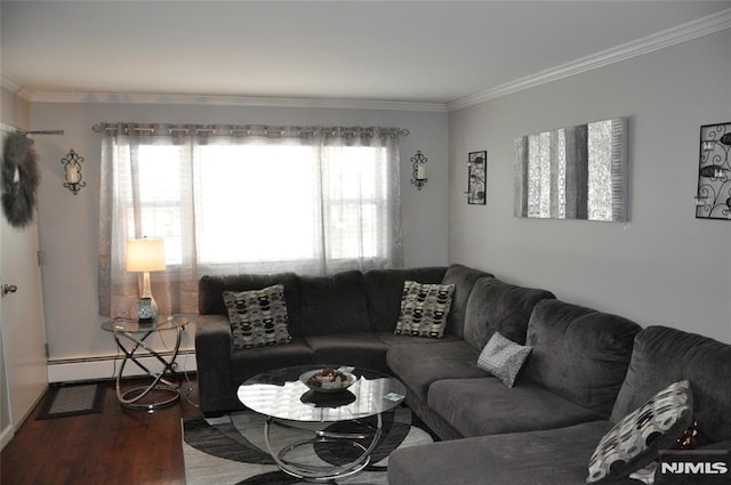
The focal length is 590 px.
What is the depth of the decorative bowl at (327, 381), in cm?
346.9
